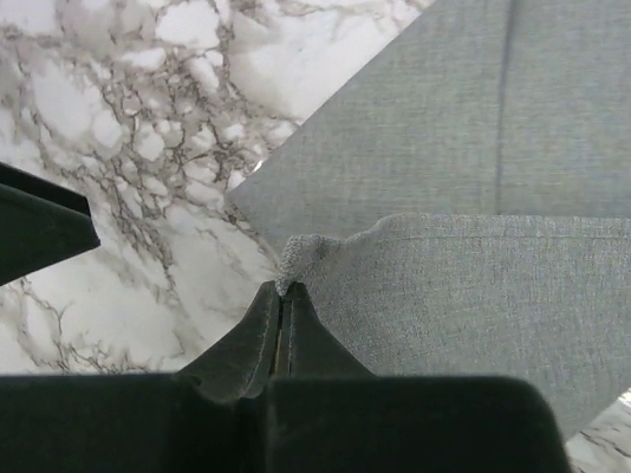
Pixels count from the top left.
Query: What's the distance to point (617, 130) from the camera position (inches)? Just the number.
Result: 10
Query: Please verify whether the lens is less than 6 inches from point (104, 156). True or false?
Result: false
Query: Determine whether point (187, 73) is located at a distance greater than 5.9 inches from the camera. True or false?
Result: true
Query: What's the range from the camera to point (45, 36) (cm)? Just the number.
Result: 39
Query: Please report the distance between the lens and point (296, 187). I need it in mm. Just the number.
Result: 297
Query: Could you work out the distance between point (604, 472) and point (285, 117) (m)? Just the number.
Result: 0.28
